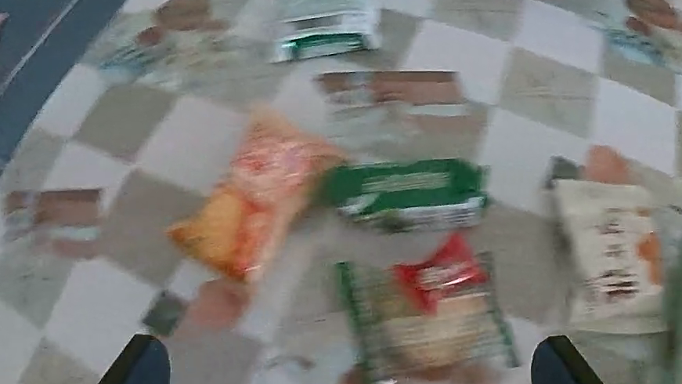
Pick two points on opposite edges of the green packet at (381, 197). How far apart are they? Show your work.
True size ~ 7.7 cm
Edges: (325, 201), (485, 191)
Apparent size = sqrt((485 - 325)**2 + (201 - 191)**2) = 160 px
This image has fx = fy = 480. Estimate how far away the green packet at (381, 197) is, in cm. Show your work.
Distance from the camera = focal length * true size / apparent size = 480 * 7.7 / 160 = 23.1 cm
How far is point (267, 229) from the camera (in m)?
0.235
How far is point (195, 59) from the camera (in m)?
0.327
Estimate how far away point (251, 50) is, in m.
0.326
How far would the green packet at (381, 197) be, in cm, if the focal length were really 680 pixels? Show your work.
Distance from the camera = focal length * true size / apparent size = 680 * 7.7 / 160 = 32.7 cm
